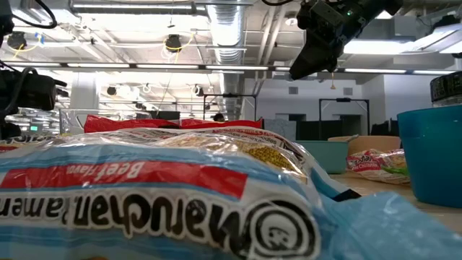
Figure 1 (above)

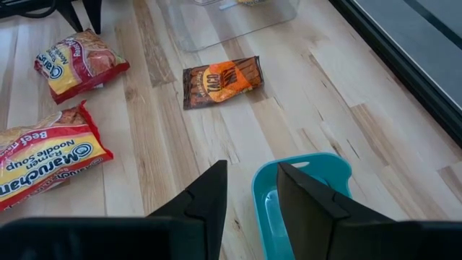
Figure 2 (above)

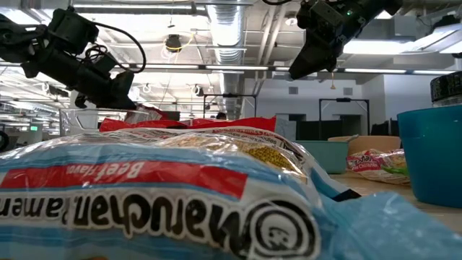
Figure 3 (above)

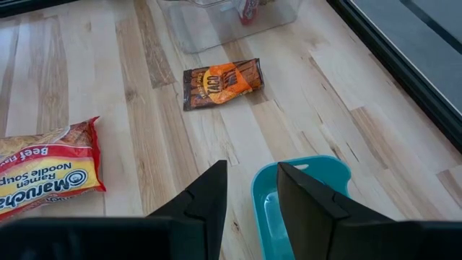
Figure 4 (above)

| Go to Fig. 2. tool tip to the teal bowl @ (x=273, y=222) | 7.3 in |
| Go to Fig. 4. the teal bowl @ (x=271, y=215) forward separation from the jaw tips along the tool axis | 4.9 in |
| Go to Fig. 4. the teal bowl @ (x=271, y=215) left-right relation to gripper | right |
